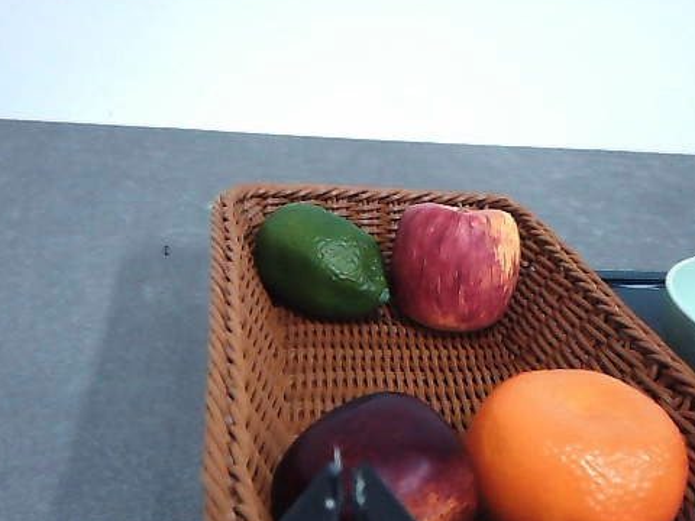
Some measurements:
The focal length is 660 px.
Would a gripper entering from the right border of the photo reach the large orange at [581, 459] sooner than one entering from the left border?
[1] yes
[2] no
1
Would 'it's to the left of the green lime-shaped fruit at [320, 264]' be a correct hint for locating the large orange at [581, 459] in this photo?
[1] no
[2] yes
1
